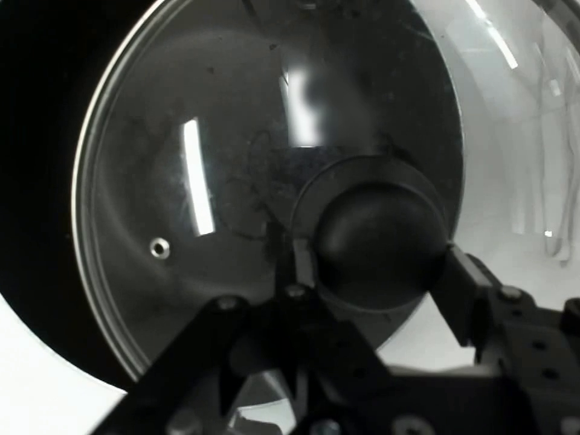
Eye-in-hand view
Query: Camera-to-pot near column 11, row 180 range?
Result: 239mm
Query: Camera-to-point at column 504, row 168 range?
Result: 327mm
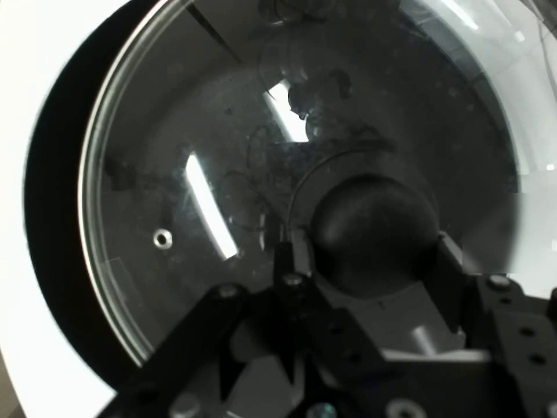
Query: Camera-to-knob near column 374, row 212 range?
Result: 156mm
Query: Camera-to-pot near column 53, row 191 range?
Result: 220mm
